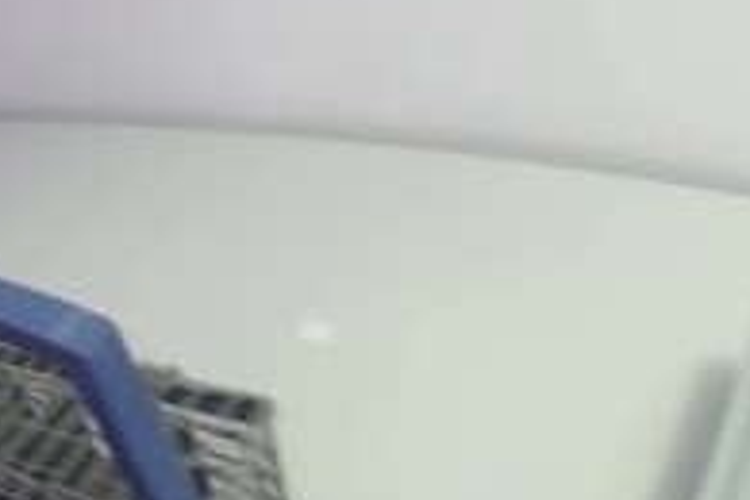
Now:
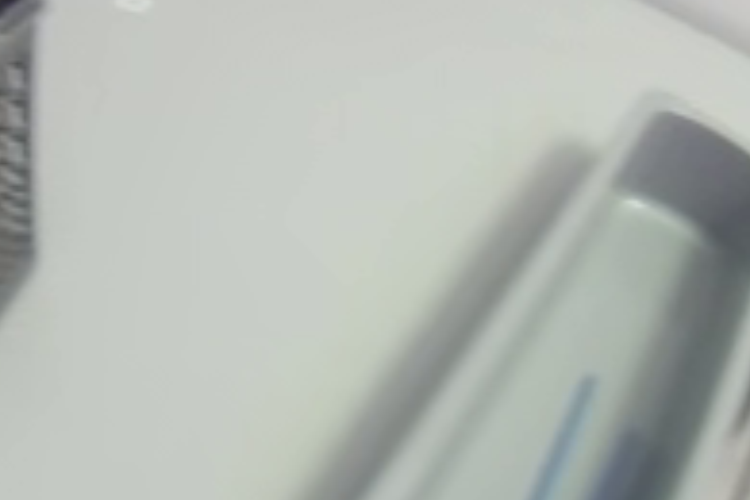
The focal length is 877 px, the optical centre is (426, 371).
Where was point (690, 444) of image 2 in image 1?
out of view
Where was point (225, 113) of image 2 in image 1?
[422, 419]
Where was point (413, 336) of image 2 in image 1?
out of view
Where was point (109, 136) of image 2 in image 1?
[332, 461]
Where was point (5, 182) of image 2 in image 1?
out of view
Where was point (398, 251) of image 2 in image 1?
out of view
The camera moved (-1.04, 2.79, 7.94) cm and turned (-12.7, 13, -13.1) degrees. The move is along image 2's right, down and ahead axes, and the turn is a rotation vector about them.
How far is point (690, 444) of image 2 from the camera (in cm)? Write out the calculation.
In image 1: out of view, so can't triangulate
Depth by eye ≈ 29.2 cm
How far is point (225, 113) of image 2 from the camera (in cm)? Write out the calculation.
In image 1: (422, 419)
Lens distortion: too large to triangulate
Depth by eye ≈ 39.4 cm
